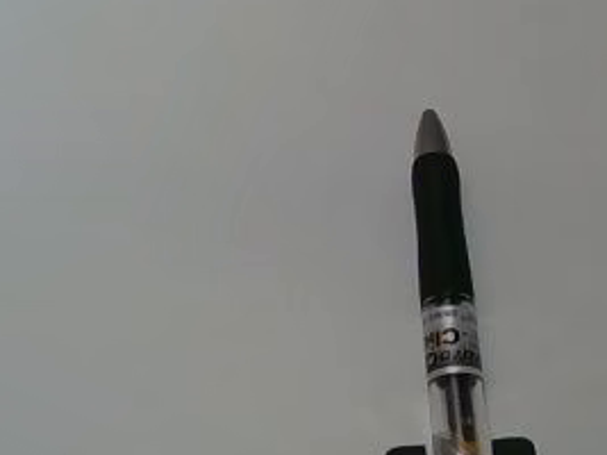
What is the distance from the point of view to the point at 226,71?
25.3 centimetres

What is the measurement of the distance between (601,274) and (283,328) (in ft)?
0.255

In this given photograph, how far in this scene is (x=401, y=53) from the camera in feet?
0.811

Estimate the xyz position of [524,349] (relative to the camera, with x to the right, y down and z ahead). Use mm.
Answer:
(51, 28, 205)

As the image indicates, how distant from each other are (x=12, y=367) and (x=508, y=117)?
0.138 metres

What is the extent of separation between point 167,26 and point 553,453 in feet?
0.522

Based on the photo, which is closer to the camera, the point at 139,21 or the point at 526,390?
the point at 526,390

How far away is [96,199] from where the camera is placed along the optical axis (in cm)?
24.2

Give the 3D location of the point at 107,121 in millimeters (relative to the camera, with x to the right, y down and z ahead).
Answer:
(-53, -29, 252)

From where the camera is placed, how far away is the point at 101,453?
21.3 cm

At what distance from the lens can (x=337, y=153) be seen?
23.7cm

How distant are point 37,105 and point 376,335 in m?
0.116

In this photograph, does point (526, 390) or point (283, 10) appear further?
point (283, 10)

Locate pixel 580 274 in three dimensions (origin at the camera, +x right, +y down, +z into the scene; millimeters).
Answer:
(67, 11, 211)

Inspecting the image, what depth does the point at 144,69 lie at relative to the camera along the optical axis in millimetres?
258

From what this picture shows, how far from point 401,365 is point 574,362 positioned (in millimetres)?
40

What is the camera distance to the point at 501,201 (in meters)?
0.222

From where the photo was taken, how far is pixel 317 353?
215 millimetres

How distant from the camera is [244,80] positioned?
0.823ft

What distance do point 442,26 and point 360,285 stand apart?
0.081 m
